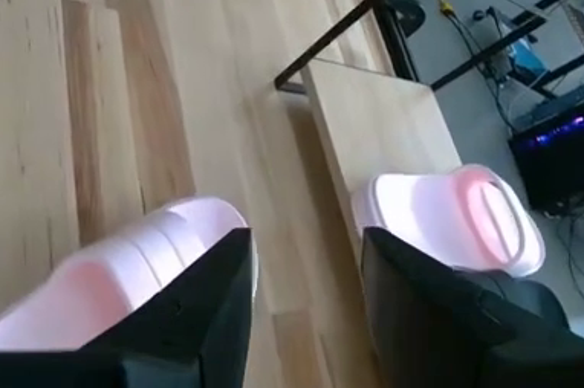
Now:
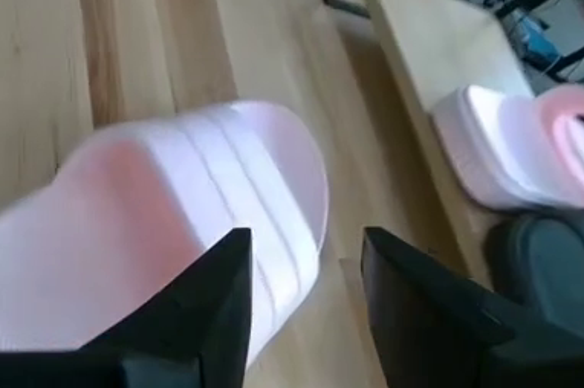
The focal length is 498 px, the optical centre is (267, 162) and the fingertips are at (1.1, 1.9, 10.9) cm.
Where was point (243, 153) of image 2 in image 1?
[183, 253]
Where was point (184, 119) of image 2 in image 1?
[137, 233]
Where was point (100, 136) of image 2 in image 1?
[75, 257]
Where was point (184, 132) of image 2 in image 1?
[136, 245]
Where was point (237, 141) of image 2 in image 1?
[179, 244]
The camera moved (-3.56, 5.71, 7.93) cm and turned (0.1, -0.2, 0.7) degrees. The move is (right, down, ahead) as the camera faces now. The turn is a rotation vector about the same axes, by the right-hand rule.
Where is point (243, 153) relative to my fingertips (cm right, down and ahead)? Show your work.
In image 1: (183, 253)
Lens distortion: small
Without the rotation = (183, 253) rotated by (-0.1, 0.2, -0.7) degrees = (186, 255)
Disparity in y = 255 - 153 = 102 px
Pixels from centre = 255 - 162 = 93 px
Depth = (focal length * move down - pixels from centre * move ahead) / disparity = (498 * 5.71 - 93 * 7.93) / 102 = (2843.58 - 737.49) / 102 = 2106.09 / 102 = 20.6 cm
Right of the camera = (x - centre x) * depth / focal length = (243 - 267) * 20.6 / 498 = -1.0 cm
Down from the camera = (y - centre y) * depth / focal length = (153 - 162) * 20.6 / 498 = -0.4 cm
Offset = (right, down, depth) - fingertips = (-1.0, -0.4, 20.6) - (1.1, 1.9, 10.9) = (-2.1, -2.3, 9.7) cm
Between the fingers? no
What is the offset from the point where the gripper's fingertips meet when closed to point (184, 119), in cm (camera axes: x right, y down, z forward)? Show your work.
In image 1: (137, 233)
Lens distortion: small
Without the rotation = (137, 233) rotated by (-0.1, 0.2, -0.7) degrees = (140, 235)
Disparity in y = 235 - 119 = 116 px
Pixels from centre = 235 - 162 = 73 px
Depth = (focal length * move down - pixels from centre * move ahead) / disparity = (498 * 5.71 - 73 * 7.93) / 116 = (2843.58 - 578.89) / 116 = 2264.69 / 116 = 19.5 cm
Right of the camera = (x - centre x) * depth / focal length = (184 - 267) * 19.5 / 498 = -3.2 cm
Down from the camera = (y - centre y) * depth / focal length = (119 - 162) * 19.5 / 498 = -1.7 cm
Offset = (right, down, depth) - fingertips = (-3.2, -1.7, 19.5) - (1.1, 1.9, 10.9) = (-4.3, -3.6, 8.6) cm
Between the fingers? no
